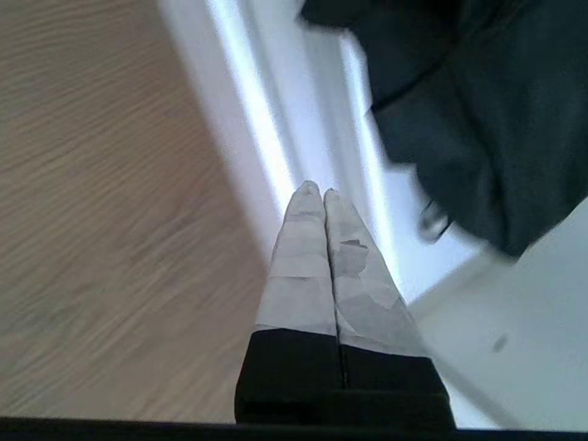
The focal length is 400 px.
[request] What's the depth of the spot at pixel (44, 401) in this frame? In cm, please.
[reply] Estimated at 32.0 cm.
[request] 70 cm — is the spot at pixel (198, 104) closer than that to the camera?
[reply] yes
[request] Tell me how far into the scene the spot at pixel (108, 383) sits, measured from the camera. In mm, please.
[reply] It's about 348 mm away.
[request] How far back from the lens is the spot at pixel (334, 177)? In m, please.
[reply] I'd say 0.303 m.
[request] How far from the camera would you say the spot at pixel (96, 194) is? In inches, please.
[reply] The depth is 11.0 in.
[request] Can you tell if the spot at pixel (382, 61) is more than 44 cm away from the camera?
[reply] no
